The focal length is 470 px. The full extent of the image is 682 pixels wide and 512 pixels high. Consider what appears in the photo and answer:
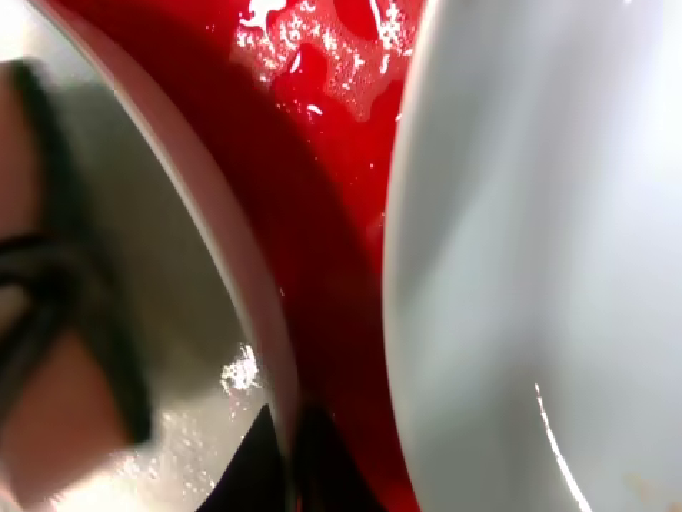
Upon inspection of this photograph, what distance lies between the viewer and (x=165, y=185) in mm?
92

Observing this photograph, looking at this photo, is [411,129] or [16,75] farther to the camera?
[16,75]

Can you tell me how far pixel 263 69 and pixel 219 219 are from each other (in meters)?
0.028

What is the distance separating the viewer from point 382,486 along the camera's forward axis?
0.095m

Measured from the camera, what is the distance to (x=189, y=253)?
9.5 centimetres

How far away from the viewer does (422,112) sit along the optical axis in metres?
0.066

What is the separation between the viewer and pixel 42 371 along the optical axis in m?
0.091

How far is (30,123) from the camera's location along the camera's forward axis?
3.60 inches

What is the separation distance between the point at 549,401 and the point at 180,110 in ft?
0.273

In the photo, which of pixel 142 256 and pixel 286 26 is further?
pixel 142 256

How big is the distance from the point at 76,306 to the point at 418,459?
0.075 m

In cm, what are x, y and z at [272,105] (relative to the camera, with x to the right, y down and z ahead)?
(-1.2, -2.7, 8.1)

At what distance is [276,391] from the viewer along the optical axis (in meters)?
0.084

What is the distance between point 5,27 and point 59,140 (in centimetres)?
3.0

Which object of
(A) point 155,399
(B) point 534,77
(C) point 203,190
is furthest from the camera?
(A) point 155,399

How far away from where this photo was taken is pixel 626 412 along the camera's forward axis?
0.232 feet

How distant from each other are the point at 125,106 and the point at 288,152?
3.3cm

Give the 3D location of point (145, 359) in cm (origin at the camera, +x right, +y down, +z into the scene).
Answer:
(-4.9, 2.6, 11.1)

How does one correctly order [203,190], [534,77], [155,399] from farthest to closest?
[155,399] > [203,190] > [534,77]

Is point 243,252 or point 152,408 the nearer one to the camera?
point 243,252

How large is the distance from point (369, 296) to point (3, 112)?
8.2 cm

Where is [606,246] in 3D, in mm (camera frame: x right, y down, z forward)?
(36, -1, 67)

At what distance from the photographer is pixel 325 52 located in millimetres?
75
